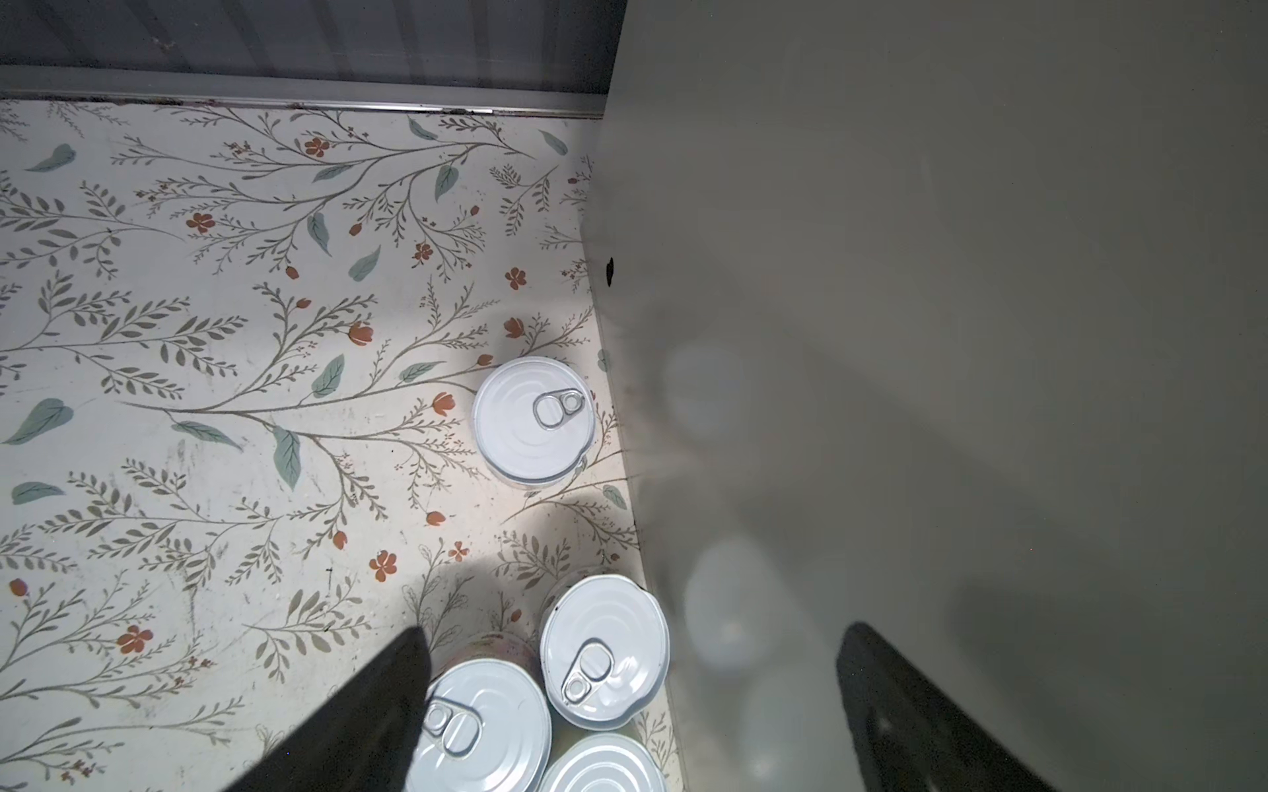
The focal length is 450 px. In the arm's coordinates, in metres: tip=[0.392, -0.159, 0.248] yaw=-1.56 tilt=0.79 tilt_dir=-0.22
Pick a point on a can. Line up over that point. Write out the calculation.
Can: at (535, 410)
Where the gripper would land: (555, 577)
Gap right in the image: about -0.020 m
Gap up in the image: about 0.094 m
Image right, in the arm's axes = (cos(yaw), sin(yaw)) = (cos(-1.56), sin(-1.56)) = (0.011, -1.000)
Image up, in the arm's axes = (-sin(yaw), cos(yaw)) = (1.000, 0.011)
Move = gap right * image right + gap up * image up = -0.020 * (0.011, -1.000) + 0.094 * (1.000, 0.011) = (0.094, 0.021) m
Target = tip + move = (0.392, -0.159) + (0.094, 0.021) = (0.486, -0.138) m
Distance to move = sqrt(0.094^2 + 0.021^2) = 0.096 m
Lined up before moving (within 0.02 m)? 0.096 >= 0.02, so no
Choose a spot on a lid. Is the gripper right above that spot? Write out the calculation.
Lid: at (605, 633)
Where the gripper would land: (555, 577)
Gap right in the image: about 0.026 m
Gap up in the image: about -0.025 m
Image right, in the arm's axes = (cos(yaw), sin(yaw)) = (cos(-1.56), sin(-1.56)) = (0.011, -1.000)
Image up, in the arm's axes = (-sin(yaw), cos(yaw)) = (1.000, 0.011)
Move = gap right * image right + gap up * image up = 0.026 * (0.011, -1.000) + (-0.025) * (1.000, 0.011) = (-0.025, -0.026) m
Target = tip + move = (0.392, -0.159) + (-0.025, -0.026) = (0.367, -0.185) m
Distance to move = sqrt((-0.025)^2 + (-0.026)^2) = 0.036 m
Lined up (within 0.02 m)? 0.036 >= 0.02, so no
